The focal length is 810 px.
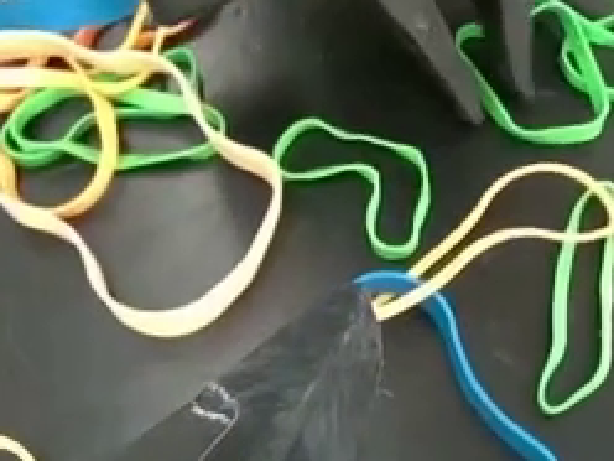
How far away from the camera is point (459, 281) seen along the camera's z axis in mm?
259

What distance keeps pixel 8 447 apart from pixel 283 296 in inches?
3.51

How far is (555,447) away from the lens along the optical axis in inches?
9.15

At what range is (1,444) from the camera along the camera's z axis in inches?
9.90

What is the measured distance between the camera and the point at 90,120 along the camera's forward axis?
296 mm

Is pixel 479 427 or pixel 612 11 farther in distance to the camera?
pixel 612 11

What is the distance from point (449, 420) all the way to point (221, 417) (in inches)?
7.11

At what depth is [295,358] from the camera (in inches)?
3.24

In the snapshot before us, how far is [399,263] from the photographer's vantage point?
264 millimetres

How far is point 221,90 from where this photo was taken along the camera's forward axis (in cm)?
30.2

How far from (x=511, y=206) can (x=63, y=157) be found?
15.6 centimetres

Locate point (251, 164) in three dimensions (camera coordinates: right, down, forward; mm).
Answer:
(-18, -22, 276)

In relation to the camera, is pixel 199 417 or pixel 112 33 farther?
pixel 112 33

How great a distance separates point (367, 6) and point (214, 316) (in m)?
0.136

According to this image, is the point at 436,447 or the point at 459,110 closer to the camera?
the point at 436,447

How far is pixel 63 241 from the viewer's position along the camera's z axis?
280mm

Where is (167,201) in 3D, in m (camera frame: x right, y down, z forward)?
(-0.046, -0.010, 0.283)

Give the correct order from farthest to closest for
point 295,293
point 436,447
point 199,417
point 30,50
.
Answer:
point 30,50 → point 295,293 → point 436,447 → point 199,417

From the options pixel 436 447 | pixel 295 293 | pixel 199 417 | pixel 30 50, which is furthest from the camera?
pixel 30 50

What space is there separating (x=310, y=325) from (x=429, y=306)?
16.6 centimetres

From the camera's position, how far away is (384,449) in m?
0.238

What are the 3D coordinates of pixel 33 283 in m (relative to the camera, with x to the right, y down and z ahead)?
(-0.086, 0.016, 0.275)
